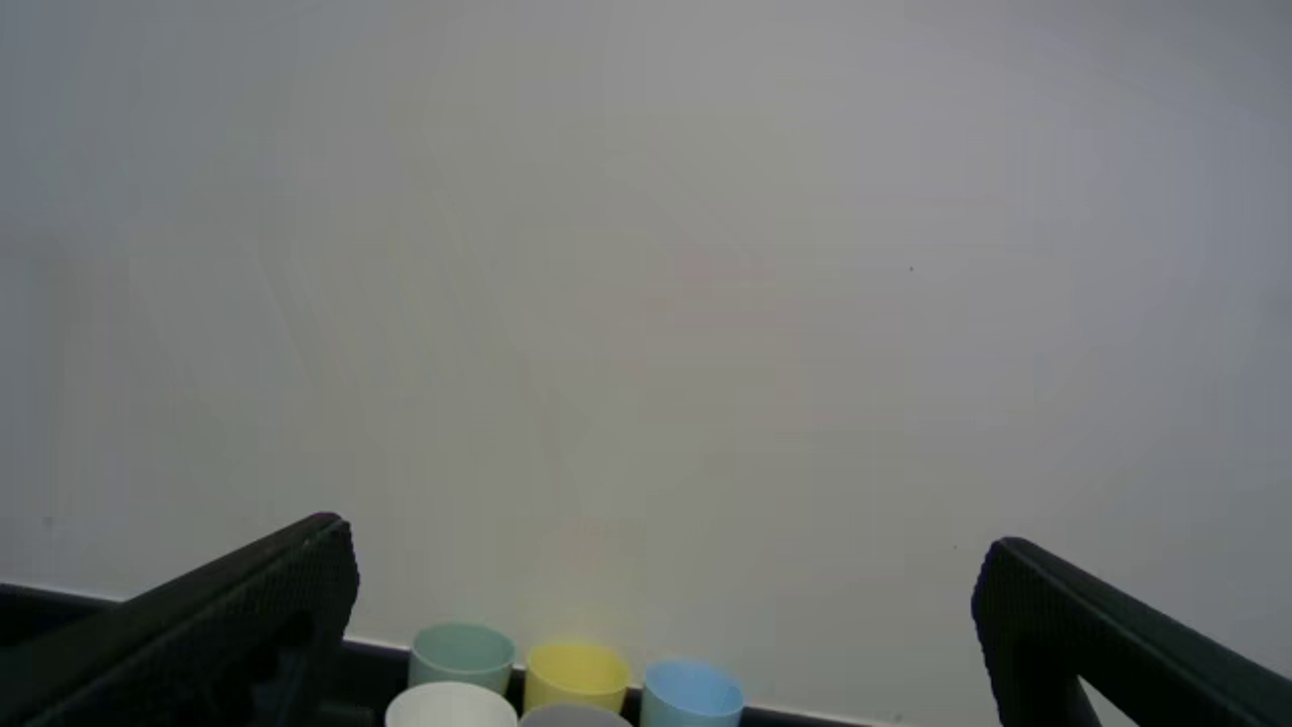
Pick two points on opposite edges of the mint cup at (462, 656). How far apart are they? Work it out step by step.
Physical span ≈ 7.8 cm
Opposite edges: (410, 651), (513, 661)
Span in the image = sqrt((513 - 410)^2 + (661 - 651)^2) = 103 px
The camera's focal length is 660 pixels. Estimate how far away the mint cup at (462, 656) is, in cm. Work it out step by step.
Depth = focal length * physical span / span in the image = 660 * 7.8 / 103 = 50.0 cm
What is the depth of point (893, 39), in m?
0.514
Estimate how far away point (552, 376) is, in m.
0.536
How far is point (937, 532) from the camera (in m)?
0.551
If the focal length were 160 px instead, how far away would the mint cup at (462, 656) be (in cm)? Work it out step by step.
Depth = focal length * physical span / span in the image = 160 * 7.8 / 103 = 12.1 cm
